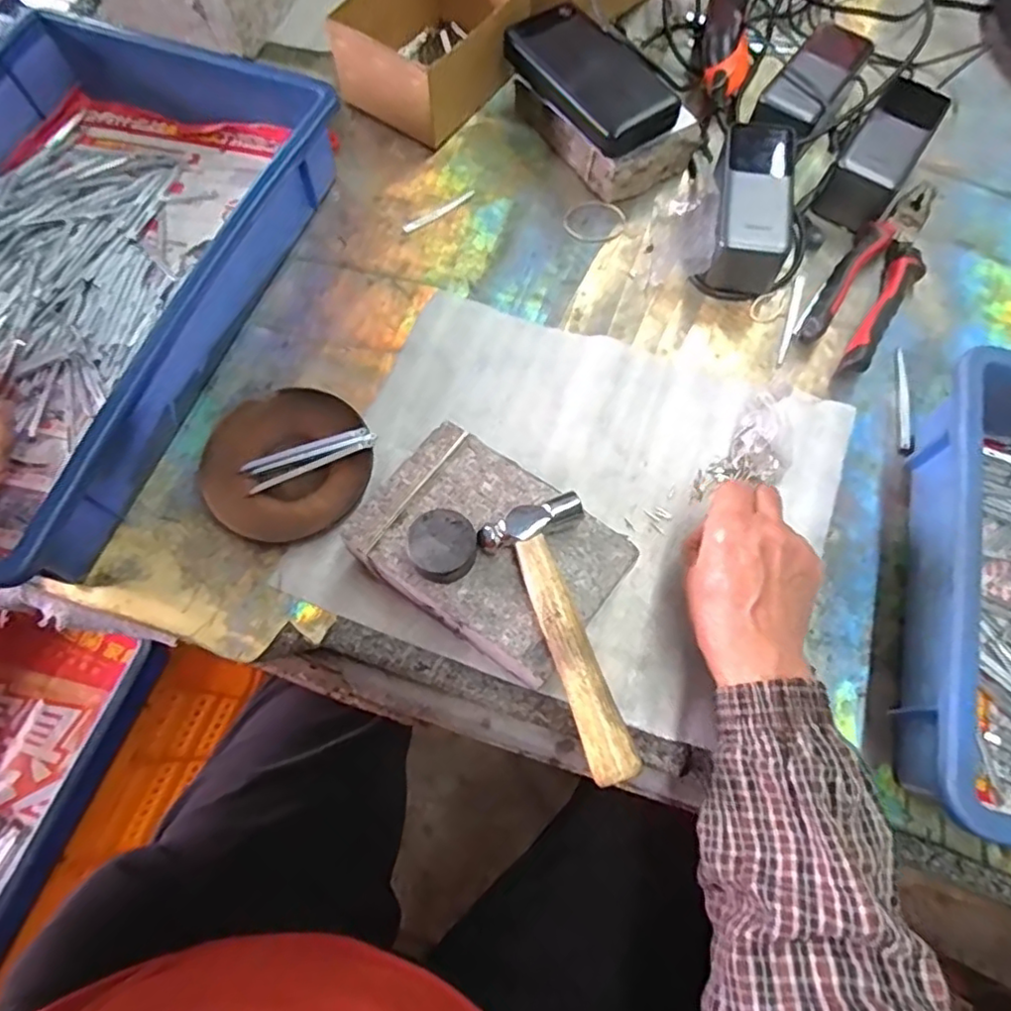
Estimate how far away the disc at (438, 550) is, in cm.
35.6
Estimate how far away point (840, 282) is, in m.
0.497
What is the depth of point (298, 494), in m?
0.433
